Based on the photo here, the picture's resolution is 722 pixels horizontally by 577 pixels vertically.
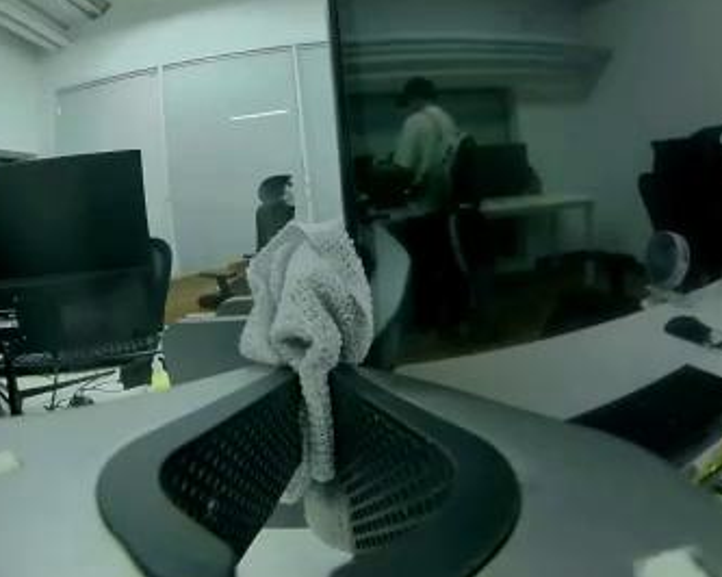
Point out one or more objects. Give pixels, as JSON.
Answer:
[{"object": "small grey knitted cloth", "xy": [311, 291]}]

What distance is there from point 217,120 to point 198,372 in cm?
263.3

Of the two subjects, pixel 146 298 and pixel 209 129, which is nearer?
pixel 146 298

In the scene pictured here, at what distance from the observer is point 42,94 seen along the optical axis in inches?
74.68

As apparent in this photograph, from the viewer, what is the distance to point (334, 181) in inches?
97.67

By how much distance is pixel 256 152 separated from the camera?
92.63 inches

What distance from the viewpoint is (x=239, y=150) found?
2331mm

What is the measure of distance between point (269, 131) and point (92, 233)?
7.134 feet

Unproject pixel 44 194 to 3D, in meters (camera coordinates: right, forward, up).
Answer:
(-0.577, 0.422, 0.140)

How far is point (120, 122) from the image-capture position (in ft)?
6.96

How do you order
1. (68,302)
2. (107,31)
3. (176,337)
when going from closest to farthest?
(176,337) < (68,302) < (107,31)

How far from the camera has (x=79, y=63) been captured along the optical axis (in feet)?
6.17

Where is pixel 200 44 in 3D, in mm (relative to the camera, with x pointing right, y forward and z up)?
(-1326, 2018, 1986)

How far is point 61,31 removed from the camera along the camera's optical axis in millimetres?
1650

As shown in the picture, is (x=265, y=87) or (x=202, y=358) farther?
(x=265, y=87)

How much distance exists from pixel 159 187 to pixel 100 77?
4.065 ft

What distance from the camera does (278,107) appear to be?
2266 millimetres

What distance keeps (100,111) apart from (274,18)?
1780 mm
